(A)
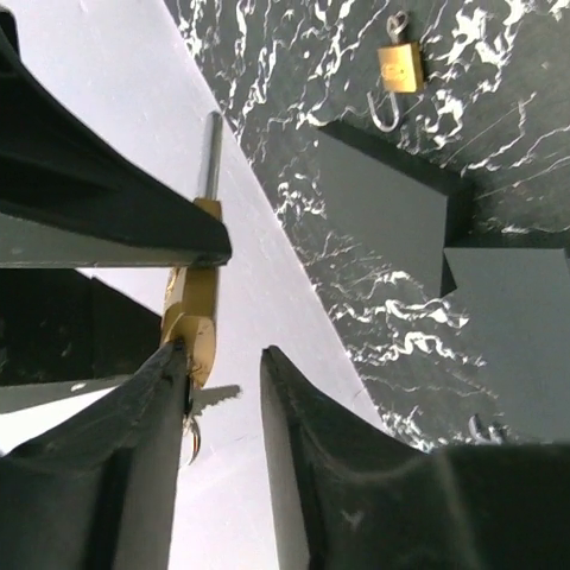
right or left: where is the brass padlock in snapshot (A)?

Right

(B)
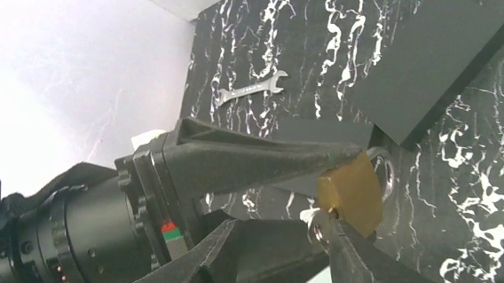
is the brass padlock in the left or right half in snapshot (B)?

Right

